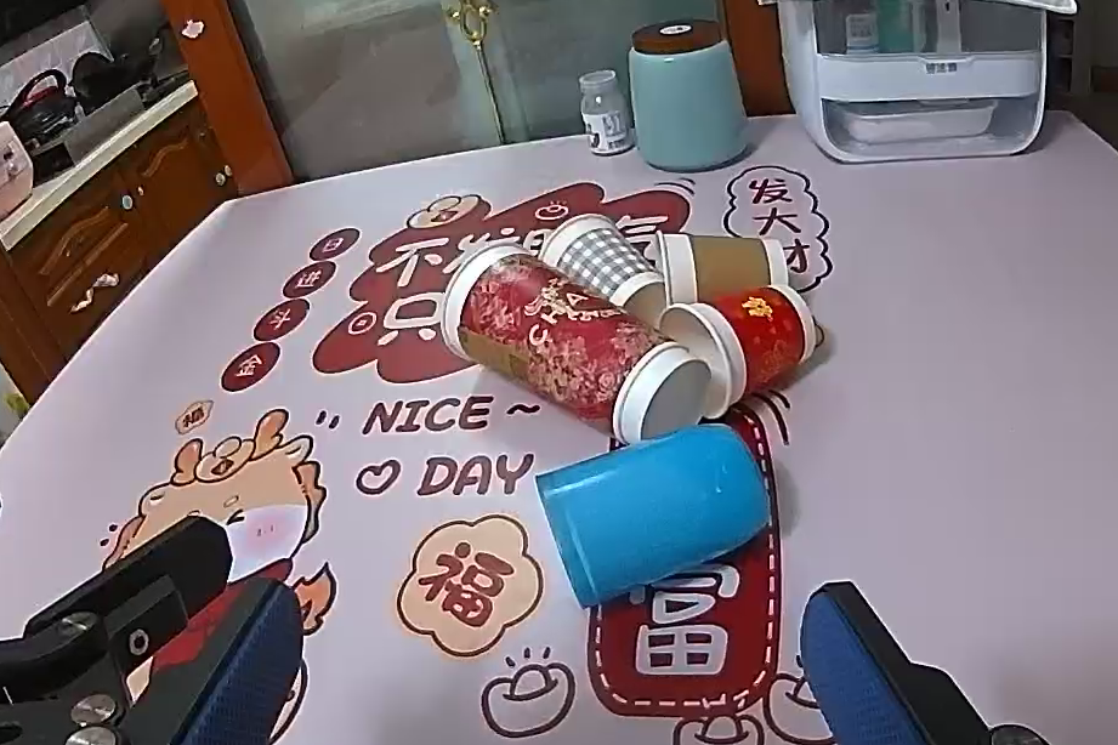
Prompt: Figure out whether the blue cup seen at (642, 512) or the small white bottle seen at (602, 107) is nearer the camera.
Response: The blue cup

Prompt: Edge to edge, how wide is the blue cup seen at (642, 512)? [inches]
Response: 2.5 inches

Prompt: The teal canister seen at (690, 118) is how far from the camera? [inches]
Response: 26.7 inches

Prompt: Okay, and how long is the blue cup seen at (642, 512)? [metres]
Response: 0.103 metres

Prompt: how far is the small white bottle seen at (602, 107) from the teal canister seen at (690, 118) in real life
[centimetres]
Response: 11.7 centimetres

